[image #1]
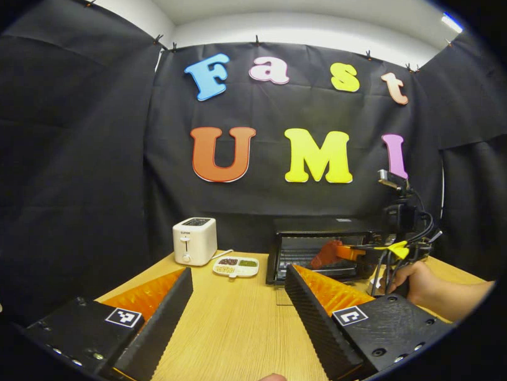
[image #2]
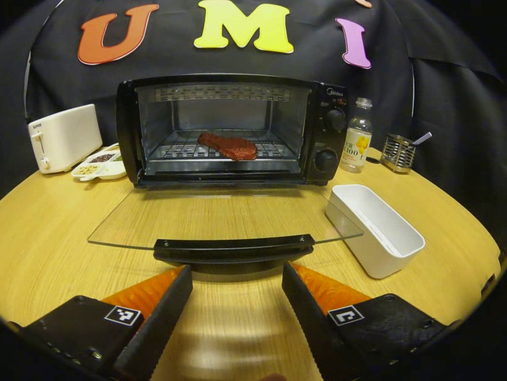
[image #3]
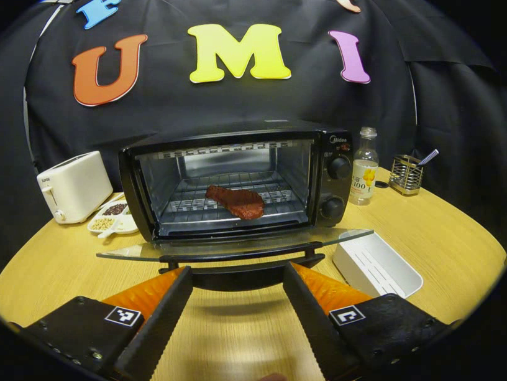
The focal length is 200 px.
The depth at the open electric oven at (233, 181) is 45.3 cm.
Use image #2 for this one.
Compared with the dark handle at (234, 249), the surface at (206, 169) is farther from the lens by 15.2 cm.
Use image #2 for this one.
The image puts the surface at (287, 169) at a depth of 31.2 cm.
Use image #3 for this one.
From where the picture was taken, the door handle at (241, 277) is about 13.5 cm away.
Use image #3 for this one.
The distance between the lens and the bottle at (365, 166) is 35.3 cm.
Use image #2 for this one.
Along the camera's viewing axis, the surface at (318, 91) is 22.4 cm out.
